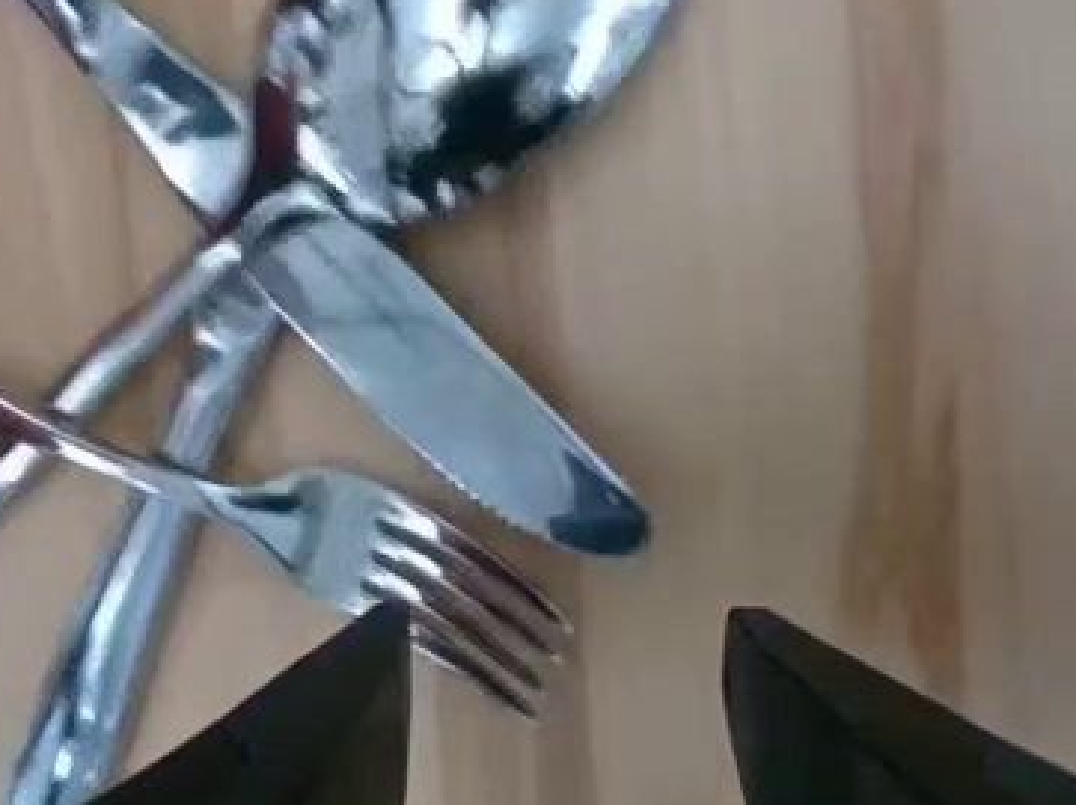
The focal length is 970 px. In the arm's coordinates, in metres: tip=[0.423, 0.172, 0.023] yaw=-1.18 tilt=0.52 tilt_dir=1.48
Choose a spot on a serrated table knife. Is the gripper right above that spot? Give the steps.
Serrated table knife: at (423, 352)
Going straight down, the gripper lands at: (636, 597)
Gap right in the picture ≈ -0.029 m
Gap up in the picture ≈ 0.032 m
Picture right, in the arm's axes = (cos(yaw), sin(yaw)) = (cos(-1.18), sin(-1.18)) = (0.381, -0.925)
Picture up, in the arm's axes = (-sin(yaw), cos(yaw)) = (0.925, 0.381)
Move = gap right × picture right + gap up × picture up = -0.029 × (0.381, -0.925) + 0.032 × (0.925, 0.381) = (0.019, 0.039) m
Target = tip + move = (0.423, 0.172) + (0.019, 0.039) = (0.442, 0.211) m
Distance to move = √(0.019² + 0.039²) = 0.043 m
Lined up (within 0.02 m)? 0.043 ≥ 0.02, so no
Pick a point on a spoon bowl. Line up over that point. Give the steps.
Spoon bowl: at (480, 54)
Going straight down, the gripper lands at: (636, 597)
Gap right in the picture ≈ -0.019 m
Gap up in the picture ≈ 0.069 m
Picture right, in the arm's axes = (cos(yaw), sin(yaw)) = (cos(-1.18), sin(-1.18)) = (0.381, -0.925)
Picture up, in the arm's axes = (-sin(yaw), cos(yaw)) = (0.925, 0.381)
Move = gap right × picture right + gap up × picture up = -0.019 × (0.381, -0.925) + 0.069 × (0.925, 0.381) = (0.057, 0.044) m
Target = tip + move = (0.423, 0.172) + (0.057, 0.044) = (0.480, 0.216) m
Distance to move = √(0.057² + 0.044²) = 0.072 m
Lined up before the move (within 0.02 m)? 0.072 ≥ 0.02, so no
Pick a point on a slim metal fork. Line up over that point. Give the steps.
Slim metal fork: at (242, 500)
Going straight down, the gripper lands at: (636, 597)
Gap right in the picture ≈ -0.064 m
Gap up in the picture ≈ 0.009 m
Picture right, in the arm's axes = (cos(yaw), sin(yaw)) = (cos(-1.18), sin(-1.18)) = (0.381, -0.925)
Picture up, in the arm's axes = (-sin(yaw), cos(yaw)) = (0.925, 0.381)
Move = gap right × picture right + gap up × picture up = -0.064 × (0.381, -0.925) + 0.009 × (0.925, 0.381) = (-0.016, 0.063) m
Target = tip + move = (0.423, 0.172) + (-0.016, 0.063) = (0.407, 0.235) m
Distance to move = √((-0.016)² + 0.063²) = 0.065 m
Lined up before the move (within 0.02 m)? 0.065 ≥ 0.02, so no
